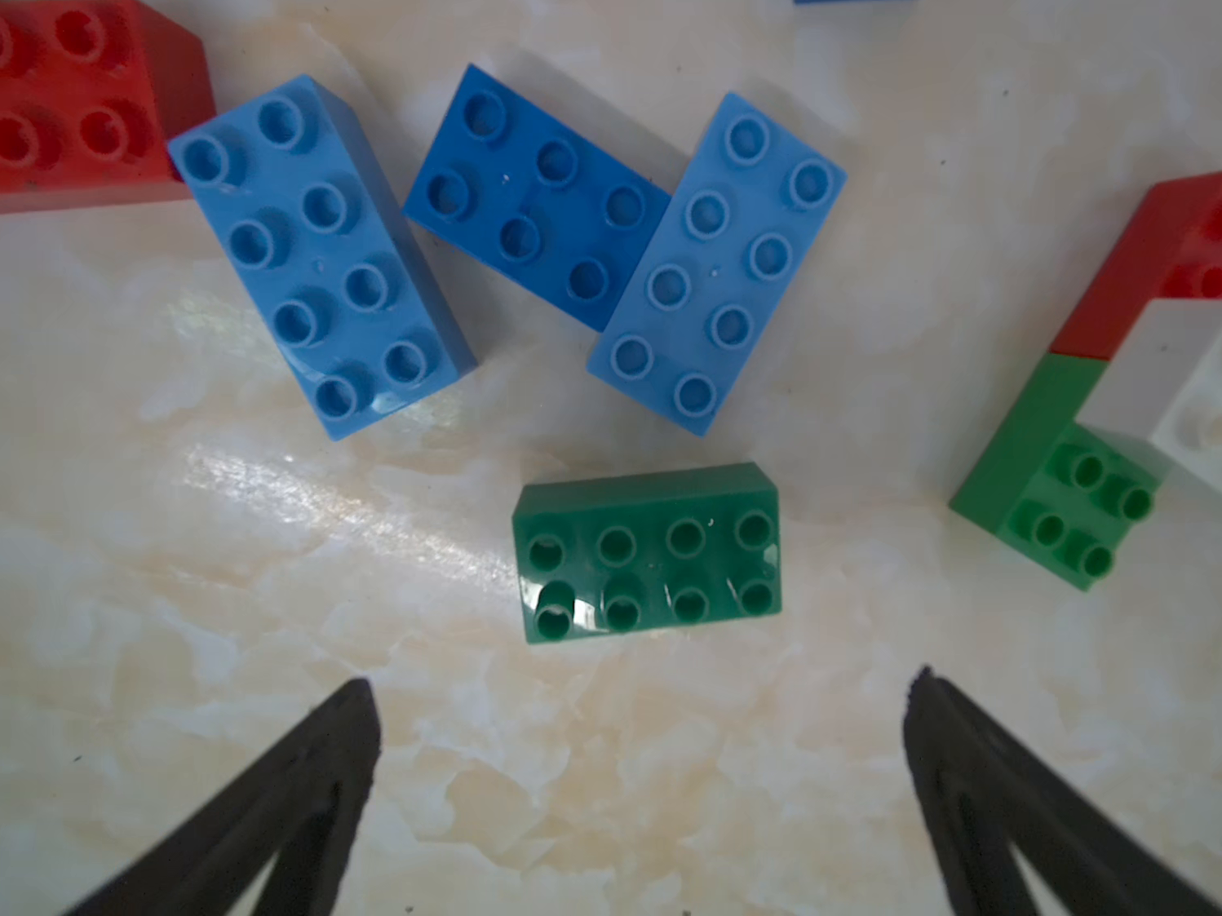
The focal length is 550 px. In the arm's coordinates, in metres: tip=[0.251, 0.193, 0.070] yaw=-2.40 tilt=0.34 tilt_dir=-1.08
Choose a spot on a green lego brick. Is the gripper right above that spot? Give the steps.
Green lego brick: pixel (644, 550)
Spot straight below the gripper: (636, 615)
Error right in the picture ≈ 0.001 m
Error up in the picture ≈ 0.015 m
Picture right, in the arm's axes = (cos(yaw), sin(yaw)) = (cos(-2.40), sin(-2.40)) = (-0.737, -0.675)
Picture up, in the arm's axes = (-sin(yaw), cos(yaw)) = (0.675, -0.737)
Move = error right × picture right + error up × picture up = 0.001 × (-0.737, -0.675) + 0.015 × (0.675, -0.737) = (0.009, -0.012) m
Goal = tip + move = (0.251, 0.193) + (0.009, -0.012) = (0.260, 0.181) m
Distance to move = √(0.009² + (-0.012)²) = 0.015 m
Lined up (within 0.02 m)? 0.015 < 0.02, so yes
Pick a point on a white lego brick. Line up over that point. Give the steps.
White lego brick: pixel (1215, 400)
Spot straight below the gripper: (636, 615)
Error right in the picture ≈ 0.122 m
Error up in the picture ≈ 0.051 m
Picture right, in the arm's axes = (cos(yaw), sin(yaw)) = (cos(-2.40), sin(-2.40)) = (-0.737, -0.675)
Picture up, in the arm's axes = (-sin(yaw), cos(yaw)) = (0.675, -0.737)
Move = error right × picture right + error up × picture up = 0.122 × (-0.737, -0.675) + 0.051 × (0.675, -0.737) = (-0.055, -0.120) m
Goal = tip + move = (0.251, 0.193) + (-0.055, -0.120) = (0.196, 0.073) m
Distance to move = √((-0.055)² + (-0.120)²) = 0.132 m
Lined up already (within 0.02 m)? 0.132 ≥ 0.02, so no
